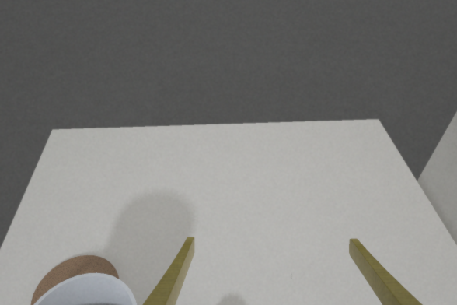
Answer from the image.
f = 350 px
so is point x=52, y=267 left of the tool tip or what Yes
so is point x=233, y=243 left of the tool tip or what Yes
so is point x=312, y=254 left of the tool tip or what No
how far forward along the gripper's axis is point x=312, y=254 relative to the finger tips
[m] Approximately 0.288m.
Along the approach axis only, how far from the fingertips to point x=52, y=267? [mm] Roughly 254mm.
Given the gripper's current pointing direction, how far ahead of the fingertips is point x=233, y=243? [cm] I'd say 29.4cm.
